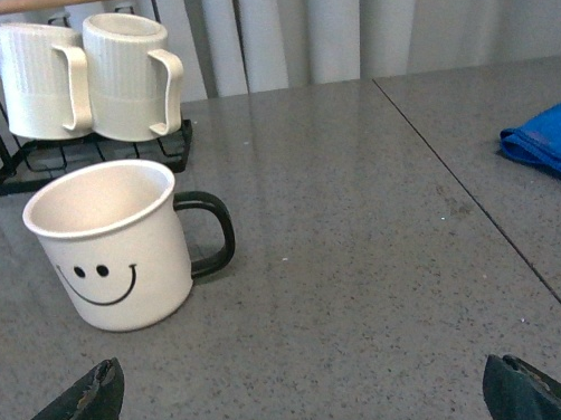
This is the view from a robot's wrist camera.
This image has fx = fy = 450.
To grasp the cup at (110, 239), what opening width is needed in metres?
around 0.105 m

